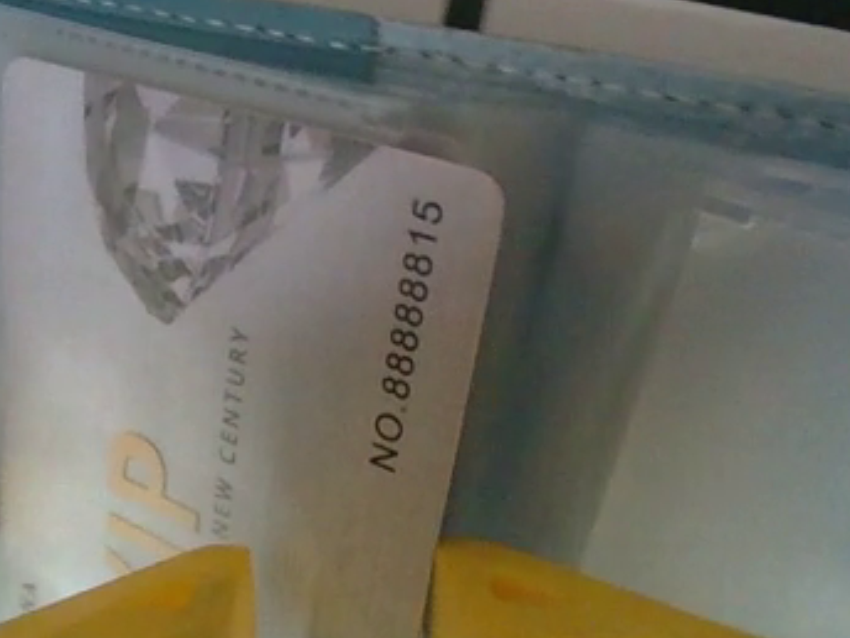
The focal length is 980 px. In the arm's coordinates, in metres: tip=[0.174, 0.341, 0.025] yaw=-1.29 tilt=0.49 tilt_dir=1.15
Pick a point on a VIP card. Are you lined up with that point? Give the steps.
VIP card: pixel (265, 347)
Spot straight below the gripper: (334, 595)
Offset right in the picture ≈ -0.005 m
Offset up in the picture ≈ 0.024 m
Picture right, in the arm's axes = (cos(yaw), sin(yaw)) = (cos(-1.29), sin(-1.29)) = (0.277, -0.961)
Picture up, in the arm's axes = (-sin(yaw), cos(yaw)) = (0.961, 0.277)
Move = offset right * picture right + offset up * picture up = -0.005 * (0.277, -0.961) + 0.024 * (0.961, 0.277) = (0.022, 0.011) m
New position = tip + move = (0.174, 0.341) + (0.022, 0.011) = (0.196, 0.352) m
Distance to move = sqrt(0.022^2 + 0.011^2) = 0.025 m
Lined up (within 0.02 m)? 0.025 >= 0.02, so no
